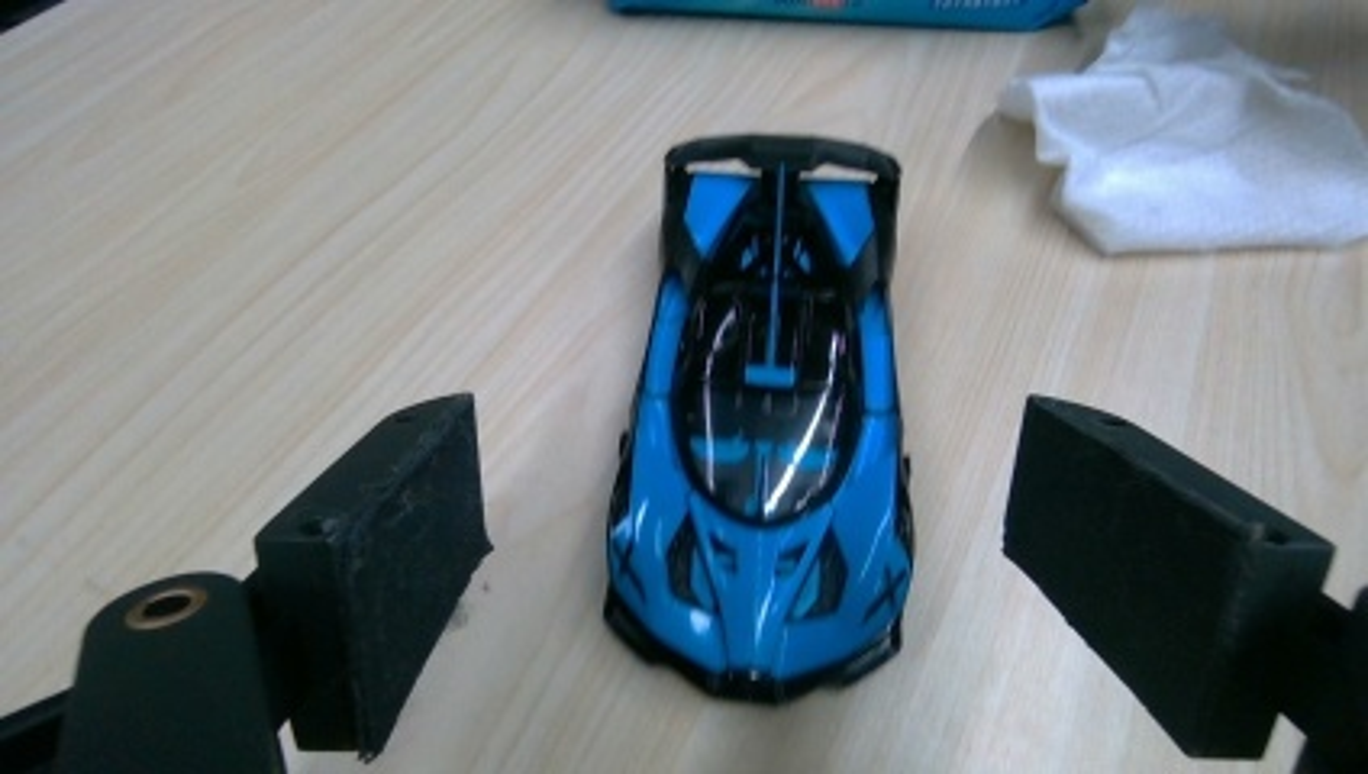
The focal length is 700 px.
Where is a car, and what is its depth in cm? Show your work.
Location: (756, 504)
Edge pixels: (634, 413), (902, 423)
Apparent size = sqrt((902 - 634)**2 + (423 - 413)**2) = 268 px
Actual size ~ 6.3 cm
Distance = focal length * actual size / apparent size = 700 * 6.3 / 268 = 16.5 cm
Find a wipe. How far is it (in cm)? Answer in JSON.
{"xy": [1214, 159], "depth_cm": 22.3}
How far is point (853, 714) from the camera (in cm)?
15.1
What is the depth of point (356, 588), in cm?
6.6
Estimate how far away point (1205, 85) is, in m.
0.223
